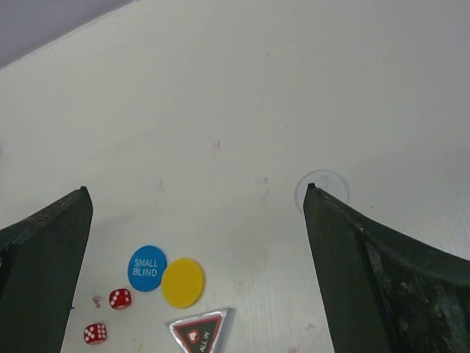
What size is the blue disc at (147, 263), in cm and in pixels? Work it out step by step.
Real size ~ 4.9 cm
Endpoints: (138, 290), (154, 246)
Size in pixels = sqrt((154 - 138)**2 + (290 - 246)**2) = 47 px
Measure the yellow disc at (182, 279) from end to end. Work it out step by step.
Real size ~ 4.8 cm
Endpoints: (182, 259), (182, 307)
Size in pixels = 307 - 259 = 48 px
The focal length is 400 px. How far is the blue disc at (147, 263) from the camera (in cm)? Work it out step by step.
Distance = focal length * real size / size in pixels = 400 * 4.9 / 47 = 41.7 cm
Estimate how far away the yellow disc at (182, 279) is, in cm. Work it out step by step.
Distance = focal length * real size / size in pixels = 400 * 4.8 / 48 = 40.0 cm
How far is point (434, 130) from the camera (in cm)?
36.2
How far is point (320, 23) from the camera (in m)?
0.473
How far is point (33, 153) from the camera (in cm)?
62.8
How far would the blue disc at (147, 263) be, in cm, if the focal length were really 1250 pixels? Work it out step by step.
Distance = focal length * real size / size in pixels = 1250 * 4.9 / 47 = 130.3 cm
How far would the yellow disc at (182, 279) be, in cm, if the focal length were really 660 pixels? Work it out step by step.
Distance = focal length * real size / size in pixels = 660 * 4.8 / 48 = 66.0 cm
